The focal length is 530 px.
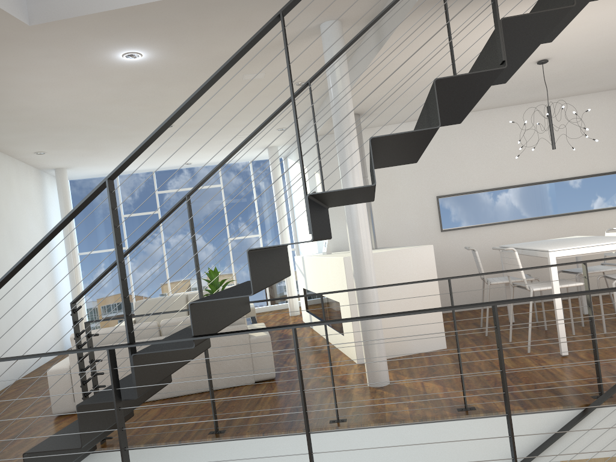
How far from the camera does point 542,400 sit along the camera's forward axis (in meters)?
2.82

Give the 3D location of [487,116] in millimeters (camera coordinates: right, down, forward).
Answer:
(2000, -1432, 5941)

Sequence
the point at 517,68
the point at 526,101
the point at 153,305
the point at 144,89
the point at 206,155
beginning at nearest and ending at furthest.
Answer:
the point at 517,68 → the point at 144,89 → the point at 526,101 → the point at 153,305 → the point at 206,155

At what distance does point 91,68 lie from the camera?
12.3ft

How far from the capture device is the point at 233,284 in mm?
8434

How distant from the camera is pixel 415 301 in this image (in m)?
4.26

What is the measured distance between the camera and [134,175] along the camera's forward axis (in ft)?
27.0

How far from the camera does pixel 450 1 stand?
2923mm

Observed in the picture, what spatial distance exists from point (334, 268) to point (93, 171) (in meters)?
4.65

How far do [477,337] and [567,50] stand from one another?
7.86ft

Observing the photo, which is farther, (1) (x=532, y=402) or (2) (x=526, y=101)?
(2) (x=526, y=101)

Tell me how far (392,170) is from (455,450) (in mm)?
3829

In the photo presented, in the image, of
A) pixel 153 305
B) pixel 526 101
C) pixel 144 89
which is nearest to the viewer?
pixel 144 89

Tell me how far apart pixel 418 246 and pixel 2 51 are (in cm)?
323

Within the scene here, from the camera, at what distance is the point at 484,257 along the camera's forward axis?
235 inches

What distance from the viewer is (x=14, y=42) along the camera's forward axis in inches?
125

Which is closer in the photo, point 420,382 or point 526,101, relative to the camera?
point 420,382

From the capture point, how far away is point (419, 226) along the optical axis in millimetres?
6049

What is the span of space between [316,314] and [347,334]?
5.04ft

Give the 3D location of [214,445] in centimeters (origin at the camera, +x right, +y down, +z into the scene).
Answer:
(-51, 110, 292)

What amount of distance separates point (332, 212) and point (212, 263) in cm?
293

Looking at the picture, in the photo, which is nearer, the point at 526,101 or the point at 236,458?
the point at 236,458

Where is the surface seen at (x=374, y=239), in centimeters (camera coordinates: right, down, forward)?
(66, -5, 530)
